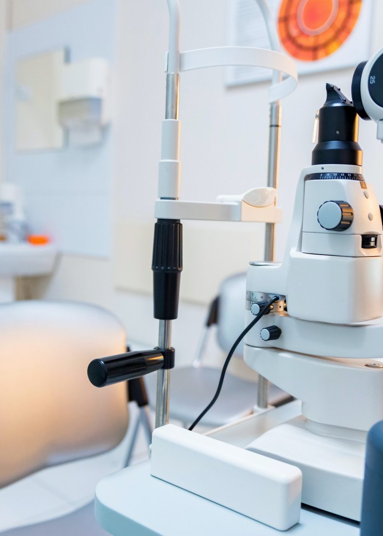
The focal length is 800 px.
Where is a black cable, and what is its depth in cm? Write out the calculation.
Location: (229, 358)
Edges: (192, 428), (274, 296)
Size in the image = √((274 − 192)² + (428 − 296)²) = 155 px
Real size ≈ 18.3 cm
Distance from the camera = focal length × real size ÷ size in the image = 800 × 18.3 ÷ 155 = 94.5 cm
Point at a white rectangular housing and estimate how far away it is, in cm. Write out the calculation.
Location: (228, 476)
Edges: (152, 443), (300, 506)
Size in the image = √((300 − 152)² + (506 − 443)²) = 161 px
Real size ≈ 16.3 cm
Distance from the camera = focal length × real size ÷ size in the image = 800 × 16.3 ÷ 161 = 81.0 cm
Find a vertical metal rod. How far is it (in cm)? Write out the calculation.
Location: (166, 324)
Edges: (158, 426), (171, 72)
Size in the image = √((171 − 158)² + (426 − 72)²) = 354 px
Real size ≈ 42.7 cm
Distance from the camera = focal length × real size ÷ size in the image = 800 × 42.7 ÷ 354 = 96.5 cm
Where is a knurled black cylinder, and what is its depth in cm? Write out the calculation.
Location: (167, 268)
Edges: (164, 319), (169, 220)
Size in the image = √((169 − 164)² + (319 − 220)²) = 99 px
Real size ≈ 11.7 cm
Distance from the camera = focal length × real size ÷ size in the image = 800 × 11.7 ÷ 99 = 94.5 cm
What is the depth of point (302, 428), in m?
0.90
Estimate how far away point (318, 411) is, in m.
0.87
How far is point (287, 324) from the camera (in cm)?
91.6
